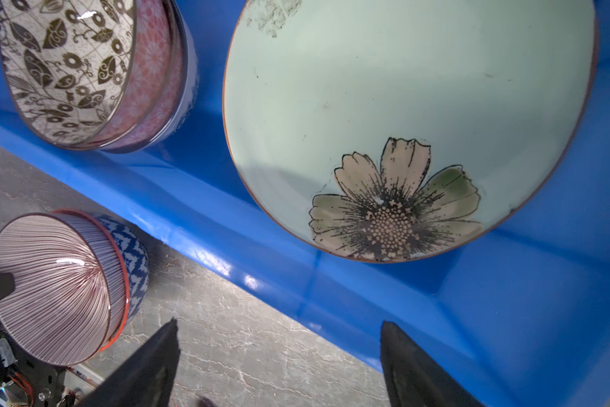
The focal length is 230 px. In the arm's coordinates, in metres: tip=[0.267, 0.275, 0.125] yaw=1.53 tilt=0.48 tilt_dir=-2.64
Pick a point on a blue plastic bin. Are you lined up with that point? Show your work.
Blue plastic bin: pixel (504, 306)
Where the gripper would land: (285, 314)
Gap right in the image ≈ 0.107 m
Gap up in the image ≈ -0.003 m
Image right, in the arm's axes = (cos(yaw), sin(yaw)) = (cos(1.53), sin(1.53)) = (0.041, 0.999)
Image up, in the arm's axes = (-sin(yaw), cos(yaw)) = (-0.999, 0.041)
Move = gap right * image right + gap up * image up = 0.107 * (0.041, 0.999) + (-0.003) * (-0.999, 0.041) = (0.007, 0.107) m
Goal = tip + move = (0.267, 0.275) + (0.007, 0.107) = (0.274, 0.382) m
Length of the move = sqrt(0.007^2 + 0.107^2) = 0.107 m
Lined up (within 0.02 m)? 0.107 >= 0.02, so no
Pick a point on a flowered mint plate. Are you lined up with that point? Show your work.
Flowered mint plate: pixel (404, 111)
Where the gripper would land: (285, 314)
Gap right in the image ≈ 0.063 m
Gap up in the image ≈ 0.101 m
Image right, in the arm's axes = (cos(yaw), sin(yaw)) = (cos(1.53), sin(1.53)) = (0.041, 0.999)
Image up, in the arm's axes = (-sin(yaw), cos(yaw)) = (-0.999, 0.041)
Move = gap right * image right + gap up * image up = 0.063 * (0.041, 0.999) + 0.101 * (-0.999, 0.041) = (-0.098, 0.067) m
Goal = tip + move = (0.267, 0.275) + (-0.098, 0.067) = (0.169, 0.342) m
Length of the move = sqrt((-0.098)^2 + 0.067^2) = 0.119 m
Lined up (within 0.02 m)? 0.119 >= 0.02, so no
